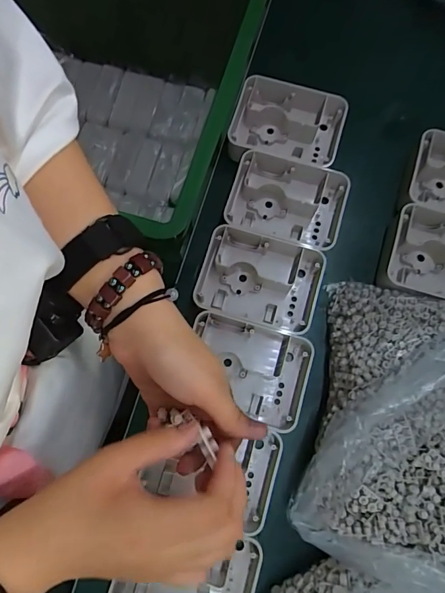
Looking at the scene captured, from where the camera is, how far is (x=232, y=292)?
0.475m

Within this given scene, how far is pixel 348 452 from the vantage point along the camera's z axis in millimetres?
361

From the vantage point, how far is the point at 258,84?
1.669 feet

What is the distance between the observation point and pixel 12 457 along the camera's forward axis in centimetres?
26.8

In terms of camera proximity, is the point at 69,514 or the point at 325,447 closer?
the point at 69,514

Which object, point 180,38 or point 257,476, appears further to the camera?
point 180,38

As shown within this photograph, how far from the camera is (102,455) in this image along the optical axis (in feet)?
0.749

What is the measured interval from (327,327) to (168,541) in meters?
0.313

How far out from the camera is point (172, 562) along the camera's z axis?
214 mm

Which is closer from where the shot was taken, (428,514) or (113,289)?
(113,289)

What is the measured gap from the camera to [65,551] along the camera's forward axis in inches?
8.01

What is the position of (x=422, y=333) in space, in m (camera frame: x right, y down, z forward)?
(0.189, 0.035, 0.388)

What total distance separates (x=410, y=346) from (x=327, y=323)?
0.341 ft

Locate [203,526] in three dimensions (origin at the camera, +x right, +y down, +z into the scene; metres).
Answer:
(-0.009, 0.116, 0.207)

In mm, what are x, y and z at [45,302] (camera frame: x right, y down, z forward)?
(-107, 4, 249)

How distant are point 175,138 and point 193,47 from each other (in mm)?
172

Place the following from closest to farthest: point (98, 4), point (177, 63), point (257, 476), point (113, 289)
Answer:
1. point (113, 289)
2. point (257, 476)
3. point (98, 4)
4. point (177, 63)

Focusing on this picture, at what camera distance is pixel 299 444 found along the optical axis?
44.7 cm

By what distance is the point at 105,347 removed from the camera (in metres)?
0.278

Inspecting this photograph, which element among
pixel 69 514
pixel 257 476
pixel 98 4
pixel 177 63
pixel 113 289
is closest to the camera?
pixel 69 514

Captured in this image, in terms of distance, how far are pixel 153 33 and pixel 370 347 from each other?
71.3cm

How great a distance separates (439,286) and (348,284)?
0.334 feet

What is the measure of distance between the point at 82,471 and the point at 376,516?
0.895ft
